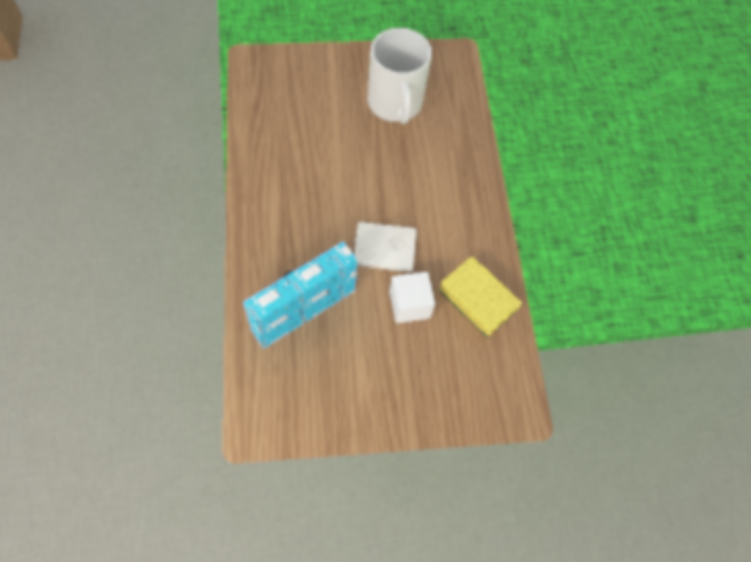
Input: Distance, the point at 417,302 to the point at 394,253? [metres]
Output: 0.102
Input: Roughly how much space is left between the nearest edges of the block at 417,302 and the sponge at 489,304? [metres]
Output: 0.021
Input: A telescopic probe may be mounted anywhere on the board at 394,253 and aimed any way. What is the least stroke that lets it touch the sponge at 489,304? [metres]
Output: 0.046
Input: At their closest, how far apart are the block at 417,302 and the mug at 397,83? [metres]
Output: 0.249
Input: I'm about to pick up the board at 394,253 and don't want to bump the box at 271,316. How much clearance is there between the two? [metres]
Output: 0.022
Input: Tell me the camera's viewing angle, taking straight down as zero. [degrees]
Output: 25
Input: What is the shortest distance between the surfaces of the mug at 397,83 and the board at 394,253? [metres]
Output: 0.164
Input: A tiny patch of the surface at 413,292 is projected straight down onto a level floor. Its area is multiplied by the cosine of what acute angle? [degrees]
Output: 0
